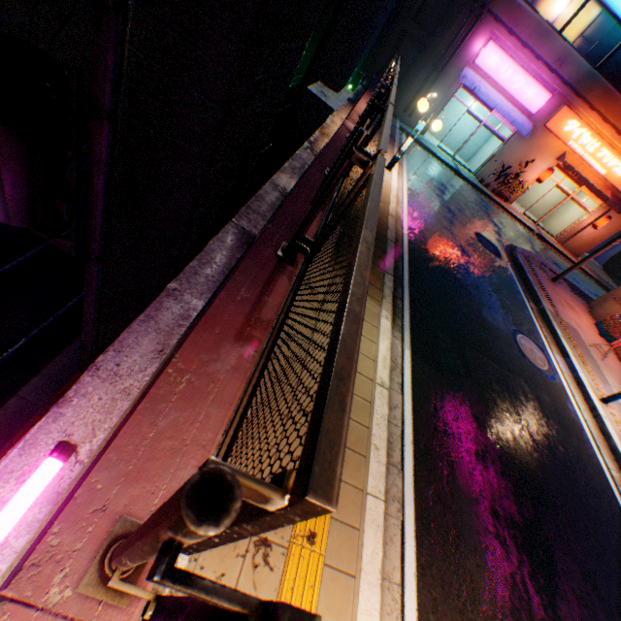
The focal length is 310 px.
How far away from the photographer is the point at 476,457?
4.62 m

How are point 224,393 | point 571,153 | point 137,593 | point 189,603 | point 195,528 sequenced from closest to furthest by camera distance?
point 195,528 < point 189,603 < point 137,593 < point 224,393 < point 571,153

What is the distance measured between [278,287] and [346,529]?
7.52ft

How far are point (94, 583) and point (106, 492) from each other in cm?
32

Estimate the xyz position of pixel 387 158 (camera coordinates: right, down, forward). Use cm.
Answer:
(291, -573, 1172)

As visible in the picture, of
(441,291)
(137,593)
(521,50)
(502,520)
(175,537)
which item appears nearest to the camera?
(175,537)

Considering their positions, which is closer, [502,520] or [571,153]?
[502,520]

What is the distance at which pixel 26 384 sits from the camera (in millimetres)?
7984

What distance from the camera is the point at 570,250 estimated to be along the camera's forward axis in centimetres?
2153

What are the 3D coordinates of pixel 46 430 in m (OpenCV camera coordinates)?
(-1.71, 0.78, 2.01)

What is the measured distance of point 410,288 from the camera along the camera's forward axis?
6805mm

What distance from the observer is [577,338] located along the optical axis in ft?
33.7

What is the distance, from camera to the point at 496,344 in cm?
729

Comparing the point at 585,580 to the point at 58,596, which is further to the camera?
the point at 585,580

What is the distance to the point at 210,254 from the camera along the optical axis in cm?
370

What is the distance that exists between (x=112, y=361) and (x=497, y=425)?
19.2 ft

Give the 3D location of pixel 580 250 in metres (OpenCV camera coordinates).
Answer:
(18.60, -4.11, 21.38)

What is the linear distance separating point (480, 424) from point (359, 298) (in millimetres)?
5269

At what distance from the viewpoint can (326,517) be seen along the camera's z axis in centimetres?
280

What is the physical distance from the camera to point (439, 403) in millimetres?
4938

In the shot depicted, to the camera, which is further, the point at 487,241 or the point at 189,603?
the point at 487,241

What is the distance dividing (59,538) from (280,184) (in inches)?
215

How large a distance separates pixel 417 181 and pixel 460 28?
9740 mm
